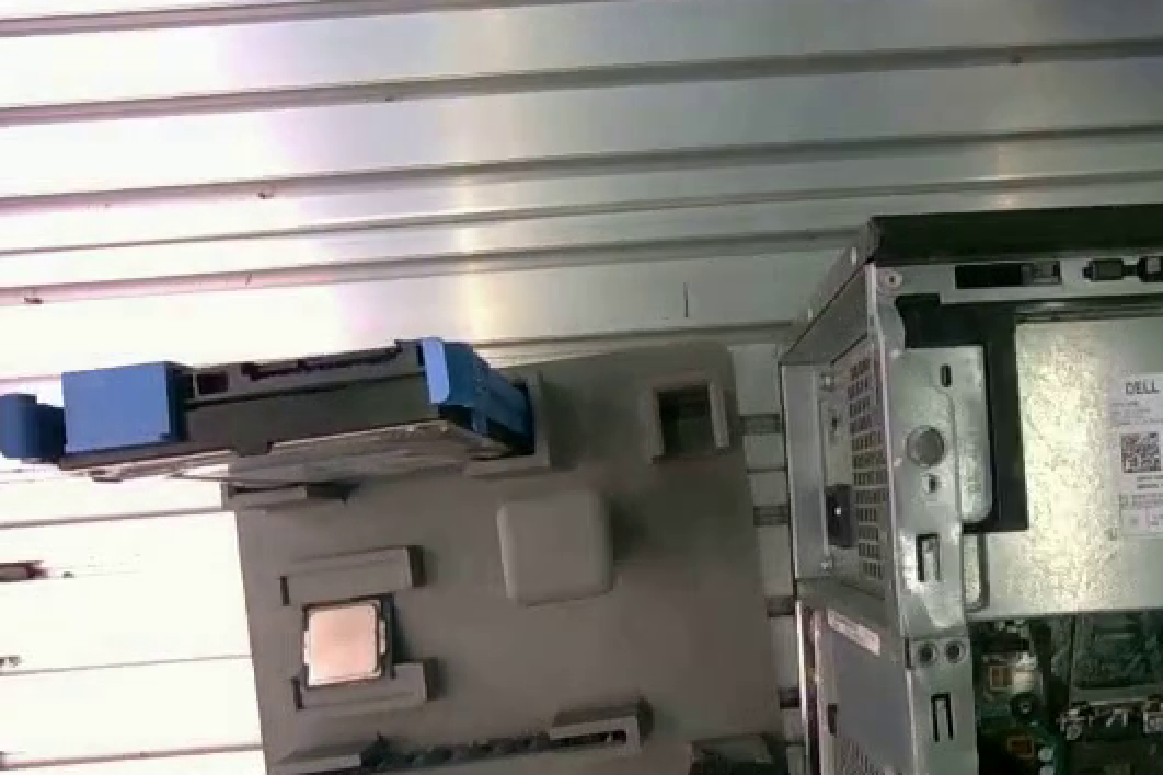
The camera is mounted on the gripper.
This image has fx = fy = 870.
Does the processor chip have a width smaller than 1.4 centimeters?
no
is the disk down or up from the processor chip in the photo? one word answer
up
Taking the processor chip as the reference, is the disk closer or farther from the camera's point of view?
closer
